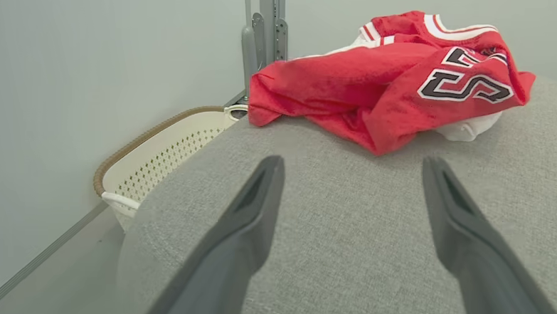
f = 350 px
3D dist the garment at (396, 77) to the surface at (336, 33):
715 mm
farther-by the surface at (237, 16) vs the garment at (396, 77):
568 mm
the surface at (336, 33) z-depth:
919 mm
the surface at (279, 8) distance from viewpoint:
965 mm
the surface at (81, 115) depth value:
572 mm
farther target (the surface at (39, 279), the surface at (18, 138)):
the surface at (39, 279)
